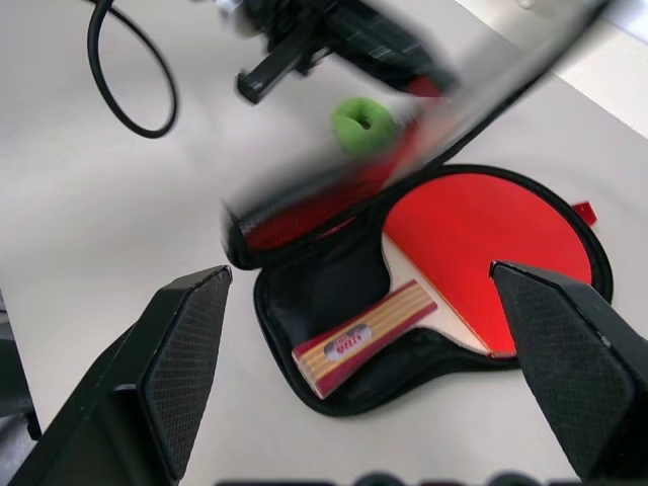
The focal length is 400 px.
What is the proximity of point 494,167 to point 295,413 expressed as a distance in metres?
0.267

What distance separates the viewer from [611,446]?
6.3 cm

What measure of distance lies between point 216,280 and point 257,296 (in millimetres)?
168

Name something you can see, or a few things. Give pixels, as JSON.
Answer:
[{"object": "case", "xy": [334, 293]}]

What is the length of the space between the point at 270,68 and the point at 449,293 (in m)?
0.186

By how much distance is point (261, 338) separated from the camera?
24.7cm

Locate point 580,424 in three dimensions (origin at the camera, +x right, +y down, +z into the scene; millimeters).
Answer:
(47, 32, 70)

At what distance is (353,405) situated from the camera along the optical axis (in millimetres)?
231

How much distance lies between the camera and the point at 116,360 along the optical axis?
6.3 centimetres

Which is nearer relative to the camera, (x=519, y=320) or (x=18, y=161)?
(x=519, y=320)

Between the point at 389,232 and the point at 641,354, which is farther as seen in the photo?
the point at 389,232

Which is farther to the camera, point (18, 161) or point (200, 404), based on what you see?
point (18, 161)

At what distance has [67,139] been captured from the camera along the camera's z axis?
30.2 cm

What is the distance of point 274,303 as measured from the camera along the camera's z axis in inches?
10.18

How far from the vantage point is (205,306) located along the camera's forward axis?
0.086 meters

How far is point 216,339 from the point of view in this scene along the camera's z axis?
95 mm

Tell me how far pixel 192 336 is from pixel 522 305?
0.072 metres

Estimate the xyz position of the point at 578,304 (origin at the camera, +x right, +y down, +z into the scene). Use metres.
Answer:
(0.048, 0.011, 0.073)
